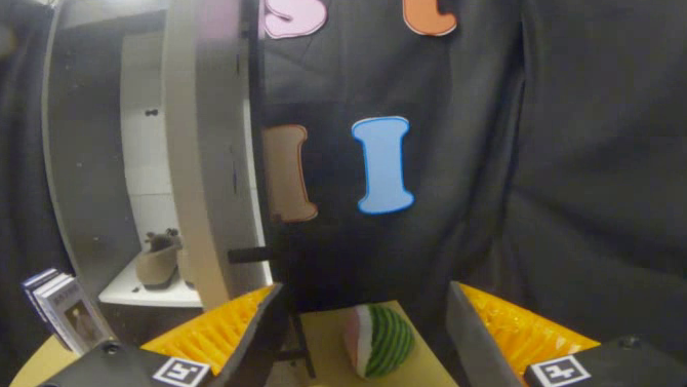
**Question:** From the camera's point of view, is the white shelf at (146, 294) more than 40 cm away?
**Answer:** Yes

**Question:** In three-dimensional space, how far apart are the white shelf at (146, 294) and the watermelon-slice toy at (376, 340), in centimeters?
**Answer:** 55.0 cm

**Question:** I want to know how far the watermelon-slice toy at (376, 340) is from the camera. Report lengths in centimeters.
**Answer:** 77.7 cm

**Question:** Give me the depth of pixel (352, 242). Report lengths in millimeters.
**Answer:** 1058 mm

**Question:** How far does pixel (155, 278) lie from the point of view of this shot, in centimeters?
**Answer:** 52.7 cm

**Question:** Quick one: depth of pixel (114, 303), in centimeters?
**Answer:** 53.8 cm

